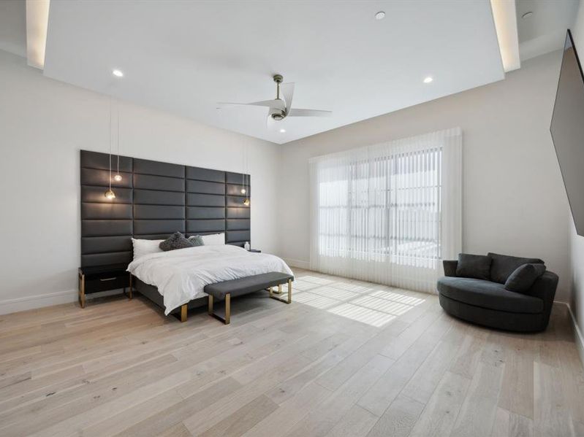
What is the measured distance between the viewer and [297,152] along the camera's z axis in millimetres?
6981

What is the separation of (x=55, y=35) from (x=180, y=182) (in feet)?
9.04

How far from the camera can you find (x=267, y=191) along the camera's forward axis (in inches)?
276

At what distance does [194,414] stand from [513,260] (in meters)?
4.20

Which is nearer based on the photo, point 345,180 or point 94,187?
point 94,187

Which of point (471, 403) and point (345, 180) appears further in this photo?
point (345, 180)

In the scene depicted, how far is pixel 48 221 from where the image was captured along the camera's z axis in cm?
381

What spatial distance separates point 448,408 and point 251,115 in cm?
480

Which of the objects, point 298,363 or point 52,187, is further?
point 52,187

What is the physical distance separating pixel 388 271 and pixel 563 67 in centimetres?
407

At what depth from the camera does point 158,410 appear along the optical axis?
5.94ft

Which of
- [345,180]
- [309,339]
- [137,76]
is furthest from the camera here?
[345,180]

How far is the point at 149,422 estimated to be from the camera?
1697 millimetres

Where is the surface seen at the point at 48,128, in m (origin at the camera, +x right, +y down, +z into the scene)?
(-3.67, -1.36, 3.80)

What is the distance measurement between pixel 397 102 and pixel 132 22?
379 cm

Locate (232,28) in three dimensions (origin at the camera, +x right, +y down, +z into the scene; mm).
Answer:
(-626, -1985, 2655)

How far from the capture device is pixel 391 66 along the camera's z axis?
10.8ft

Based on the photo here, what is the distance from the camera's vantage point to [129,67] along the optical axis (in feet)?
11.0

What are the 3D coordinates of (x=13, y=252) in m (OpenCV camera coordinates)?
(-3.93, 0.48, 3.55)

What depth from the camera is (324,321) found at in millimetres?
3402

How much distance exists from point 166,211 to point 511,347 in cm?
546

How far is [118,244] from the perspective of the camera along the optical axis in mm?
4372

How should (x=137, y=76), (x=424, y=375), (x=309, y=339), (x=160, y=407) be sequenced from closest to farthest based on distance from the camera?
(x=160, y=407)
(x=424, y=375)
(x=309, y=339)
(x=137, y=76)
